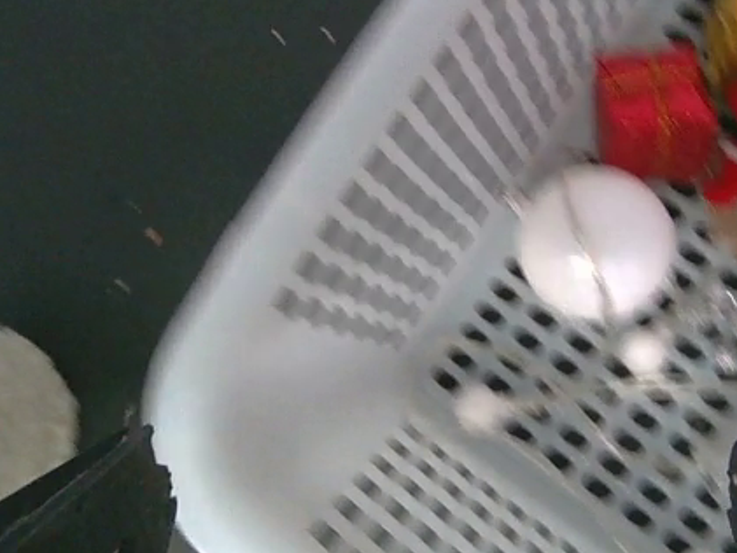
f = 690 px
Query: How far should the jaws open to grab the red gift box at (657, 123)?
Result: 3.4 centimetres
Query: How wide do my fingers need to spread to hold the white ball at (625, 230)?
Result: 4.7 centimetres
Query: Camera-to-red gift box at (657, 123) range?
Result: 20.8 centimetres
